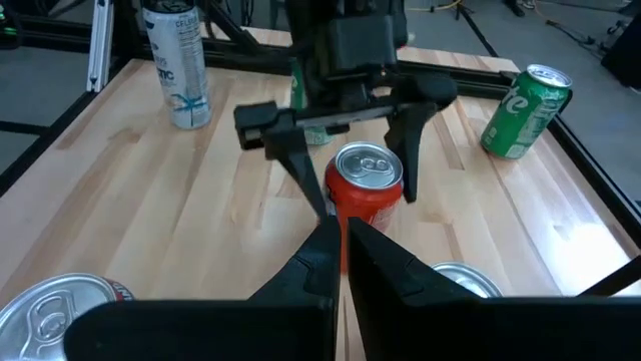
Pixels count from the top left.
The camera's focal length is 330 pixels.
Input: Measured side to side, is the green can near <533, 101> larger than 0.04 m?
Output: Yes
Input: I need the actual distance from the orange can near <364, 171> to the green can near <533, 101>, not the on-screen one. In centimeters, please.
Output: ~29.9 cm
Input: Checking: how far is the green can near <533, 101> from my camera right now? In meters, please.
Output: ~0.410 m
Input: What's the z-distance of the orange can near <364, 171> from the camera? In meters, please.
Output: ~0.253 m
